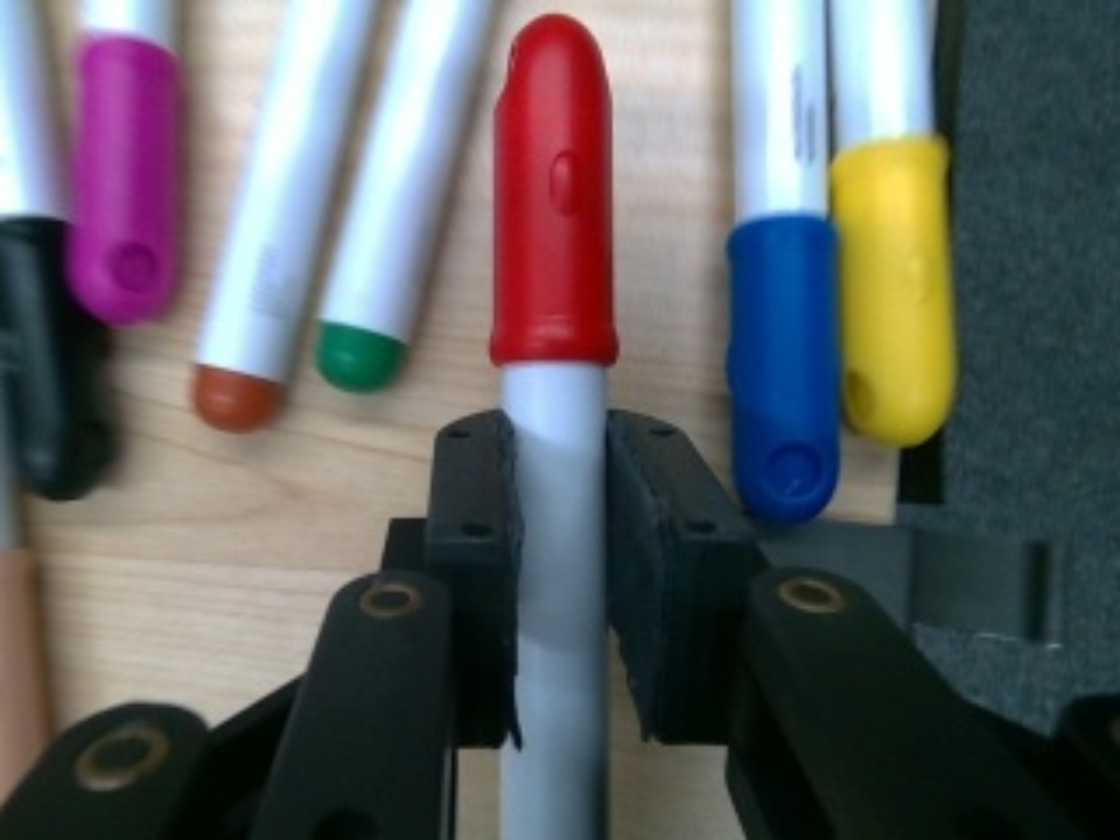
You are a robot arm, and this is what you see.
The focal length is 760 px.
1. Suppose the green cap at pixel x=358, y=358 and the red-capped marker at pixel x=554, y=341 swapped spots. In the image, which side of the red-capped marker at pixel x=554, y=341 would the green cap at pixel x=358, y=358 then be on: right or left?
right
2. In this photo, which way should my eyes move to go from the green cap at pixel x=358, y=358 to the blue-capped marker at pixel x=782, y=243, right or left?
right
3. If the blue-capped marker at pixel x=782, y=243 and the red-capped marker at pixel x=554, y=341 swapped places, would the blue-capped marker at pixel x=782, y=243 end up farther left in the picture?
yes
